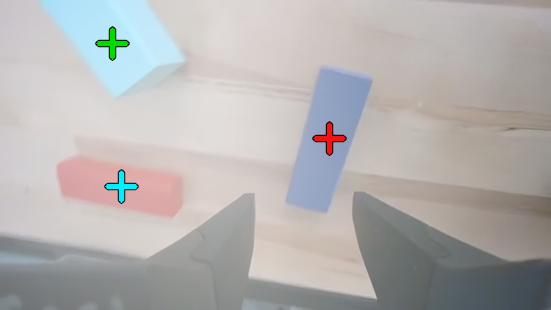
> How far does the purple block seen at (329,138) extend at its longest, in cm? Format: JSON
{"answer_cm": 8.1}
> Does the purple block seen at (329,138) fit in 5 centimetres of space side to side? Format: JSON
{"answer": true}
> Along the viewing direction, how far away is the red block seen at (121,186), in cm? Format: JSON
{"answer_cm": 17.1}
